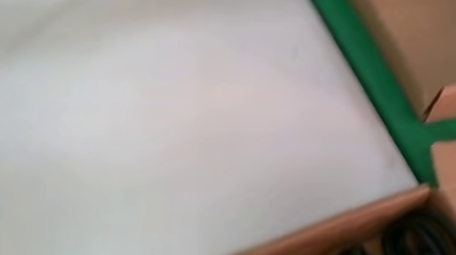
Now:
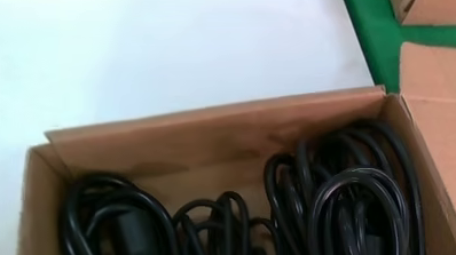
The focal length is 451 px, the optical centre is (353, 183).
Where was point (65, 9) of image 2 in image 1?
[172, 160]
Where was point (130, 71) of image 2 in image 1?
[229, 200]
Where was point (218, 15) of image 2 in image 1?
[283, 141]
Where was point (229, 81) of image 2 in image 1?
[303, 194]
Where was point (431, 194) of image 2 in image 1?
out of view
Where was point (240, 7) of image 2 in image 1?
[297, 131]
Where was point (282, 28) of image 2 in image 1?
[333, 142]
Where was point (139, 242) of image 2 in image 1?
out of view
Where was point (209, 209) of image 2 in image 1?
out of view
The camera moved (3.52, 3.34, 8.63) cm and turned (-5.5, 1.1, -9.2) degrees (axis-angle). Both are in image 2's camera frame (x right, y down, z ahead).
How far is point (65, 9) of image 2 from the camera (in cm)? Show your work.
In image 1: (172, 160)
Lens distortion: too large to triangulate
Depth ≈ 29.6 cm
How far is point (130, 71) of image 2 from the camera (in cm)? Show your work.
In image 1: (229, 200)
Lens distortion: small
Without the rotation = (229, 200) rotated by (5.5, -1.1, 9.2) degrees = (222, 136)
Parallax in x = 222 − 130 = 92 px
Pixels from centre = 222 − 353 = -131 px
Depth = (focal length × move right − pixels from centre × move ahead) ÷ parallax = (451 × 3.52 − (-131) × 8.63) ÷ 92 = (1587.52 − (-1130.53)) ÷ 92 = 2718.05 ÷ 92 = 29.5 cm
